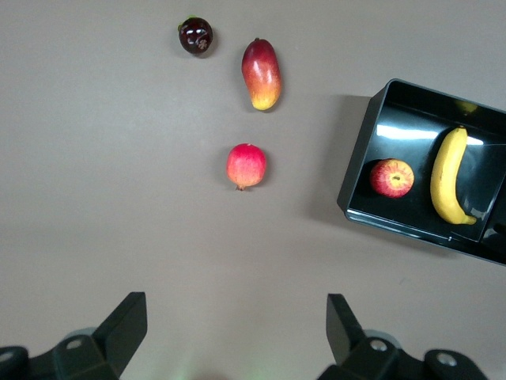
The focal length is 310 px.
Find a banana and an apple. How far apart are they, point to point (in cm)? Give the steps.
Banana: pixel (448, 173), depth: about 56.3 cm
Apple: pixel (392, 176), depth: about 53.5 cm
Offset across the image: about 11.8 cm
Depth offset = 56.3 - 53.5 = 2.8 cm
Total distance = sqrt(offset across the image^2 + depth offset^2) = sqrt(11.8^2 + 2.8^2) = 12.1 cm
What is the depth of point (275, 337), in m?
0.659
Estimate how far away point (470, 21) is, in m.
0.565
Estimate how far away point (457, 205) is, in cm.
57.3
